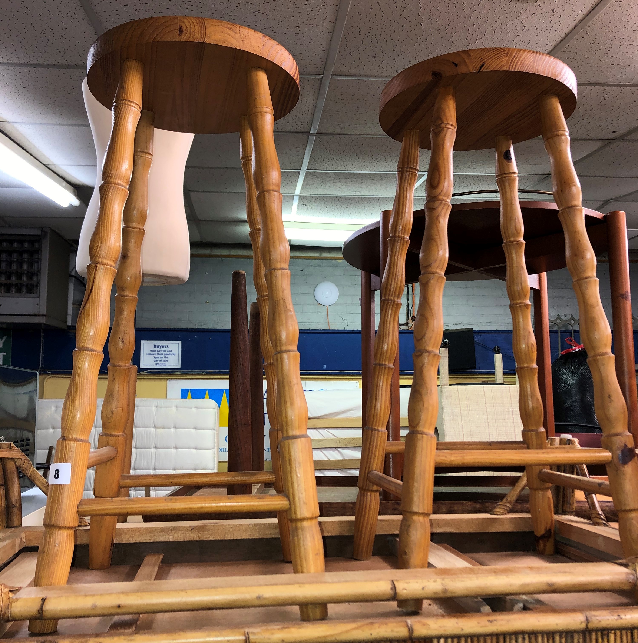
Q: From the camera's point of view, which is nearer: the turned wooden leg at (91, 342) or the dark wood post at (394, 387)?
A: the turned wooden leg
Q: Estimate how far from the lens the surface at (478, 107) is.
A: 103.0 cm
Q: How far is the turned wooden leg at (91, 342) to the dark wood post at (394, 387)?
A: 49.2 cm
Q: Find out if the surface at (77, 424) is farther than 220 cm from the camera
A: nope
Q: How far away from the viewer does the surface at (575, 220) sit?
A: 98.7 cm
